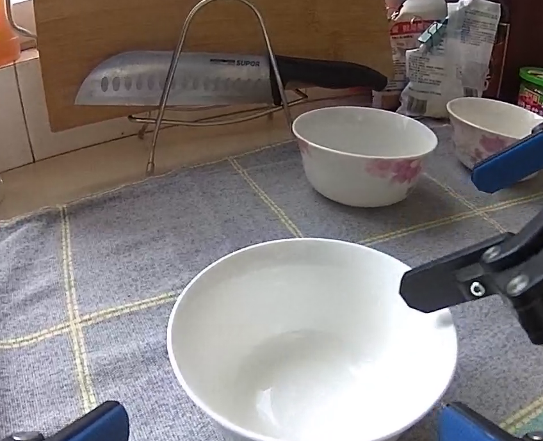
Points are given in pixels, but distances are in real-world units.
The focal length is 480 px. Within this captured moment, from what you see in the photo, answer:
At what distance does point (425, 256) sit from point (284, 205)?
0.370 feet

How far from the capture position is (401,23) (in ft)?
1.794

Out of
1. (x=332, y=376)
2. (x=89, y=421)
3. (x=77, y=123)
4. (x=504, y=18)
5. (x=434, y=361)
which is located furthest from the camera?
(x=504, y=18)

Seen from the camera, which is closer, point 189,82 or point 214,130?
point 189,82

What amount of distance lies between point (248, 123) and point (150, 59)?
0.502 feet

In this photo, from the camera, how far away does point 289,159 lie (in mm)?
431

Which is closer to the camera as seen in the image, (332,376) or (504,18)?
(332,376)

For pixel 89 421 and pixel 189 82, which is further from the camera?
pixel 189 82

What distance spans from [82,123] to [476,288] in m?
0.346

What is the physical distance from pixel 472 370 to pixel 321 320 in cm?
8.8

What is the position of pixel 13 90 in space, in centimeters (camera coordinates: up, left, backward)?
(13.7, 25.3, -41.4)

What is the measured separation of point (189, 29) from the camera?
39.9 cm

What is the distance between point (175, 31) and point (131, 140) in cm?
13.7

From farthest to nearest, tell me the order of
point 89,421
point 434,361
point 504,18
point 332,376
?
point 504,18, point 332,376, point 434,361, point 89,421

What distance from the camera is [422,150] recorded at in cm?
35.6

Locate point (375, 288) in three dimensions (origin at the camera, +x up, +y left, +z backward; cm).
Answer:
(-2.9, -4.5, -20.2)

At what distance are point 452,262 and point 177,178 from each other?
289 millimetres

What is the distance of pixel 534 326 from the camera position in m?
0.110

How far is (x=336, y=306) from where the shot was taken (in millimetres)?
210

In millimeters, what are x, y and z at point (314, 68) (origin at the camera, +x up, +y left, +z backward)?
(145, -40, -439)

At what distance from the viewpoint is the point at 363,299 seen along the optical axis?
0.205 metres

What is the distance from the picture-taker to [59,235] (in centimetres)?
33.0

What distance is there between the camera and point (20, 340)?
0.240m
